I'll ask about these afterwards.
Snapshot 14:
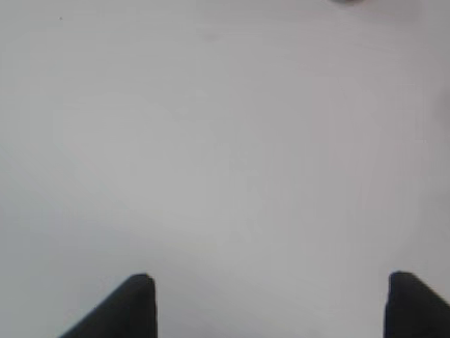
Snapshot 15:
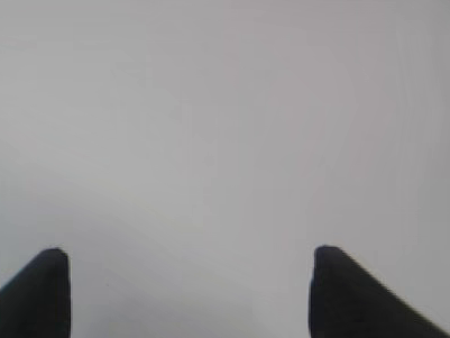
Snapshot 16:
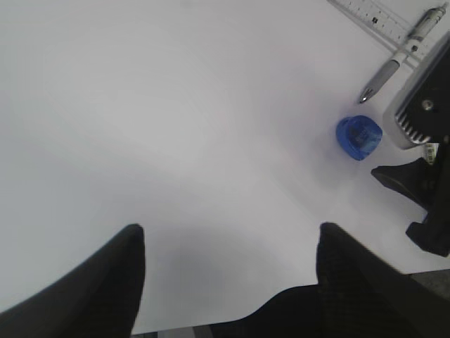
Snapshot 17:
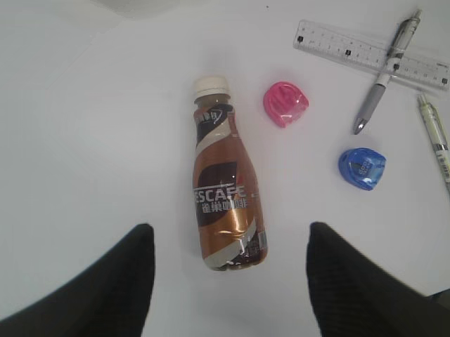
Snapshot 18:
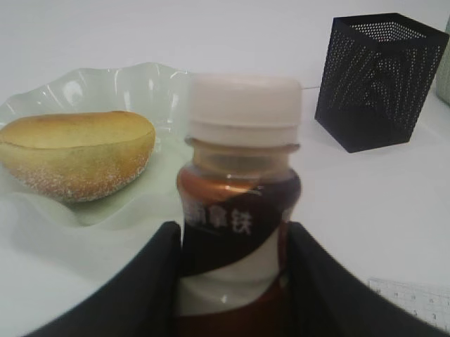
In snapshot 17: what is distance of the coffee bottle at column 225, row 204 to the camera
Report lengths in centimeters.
27.8 cm
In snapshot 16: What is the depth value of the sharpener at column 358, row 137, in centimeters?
32.0 cm
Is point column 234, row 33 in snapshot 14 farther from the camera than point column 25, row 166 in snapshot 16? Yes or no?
Yes
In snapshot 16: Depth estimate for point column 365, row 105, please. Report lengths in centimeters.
33.9 cm
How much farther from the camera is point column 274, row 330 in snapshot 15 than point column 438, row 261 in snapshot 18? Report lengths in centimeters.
7.4 cm
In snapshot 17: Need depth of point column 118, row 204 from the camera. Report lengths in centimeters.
32.4 cm
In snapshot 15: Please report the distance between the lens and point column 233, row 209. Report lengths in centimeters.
31.5 cm
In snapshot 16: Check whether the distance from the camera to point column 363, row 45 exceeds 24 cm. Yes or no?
Yes
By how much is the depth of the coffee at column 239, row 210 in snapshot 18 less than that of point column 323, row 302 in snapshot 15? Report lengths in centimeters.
2.6 cm
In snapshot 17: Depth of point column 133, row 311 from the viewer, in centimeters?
9.7 cm
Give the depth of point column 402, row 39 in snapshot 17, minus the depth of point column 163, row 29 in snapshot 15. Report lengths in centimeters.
4.8 cm
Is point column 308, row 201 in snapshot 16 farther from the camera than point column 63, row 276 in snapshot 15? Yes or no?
Yes
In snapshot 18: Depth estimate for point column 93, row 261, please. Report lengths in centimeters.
23.8 cm
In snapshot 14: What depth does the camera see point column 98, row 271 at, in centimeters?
29.6 cm
